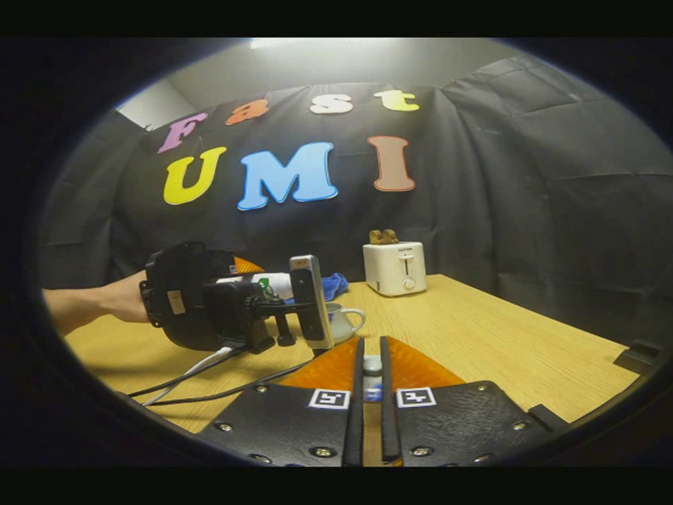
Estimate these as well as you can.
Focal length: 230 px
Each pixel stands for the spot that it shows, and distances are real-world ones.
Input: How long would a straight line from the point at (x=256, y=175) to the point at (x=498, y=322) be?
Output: 910 millimeters
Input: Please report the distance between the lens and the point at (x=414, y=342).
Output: 275 millimeters
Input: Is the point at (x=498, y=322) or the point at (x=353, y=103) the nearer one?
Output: the point at (x=498, y=322)
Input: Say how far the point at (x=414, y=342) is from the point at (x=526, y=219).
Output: 563 millimeters
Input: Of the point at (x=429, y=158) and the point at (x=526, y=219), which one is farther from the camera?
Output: the point at (x=429, y=158)
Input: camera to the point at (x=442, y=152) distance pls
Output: 736 millimeters
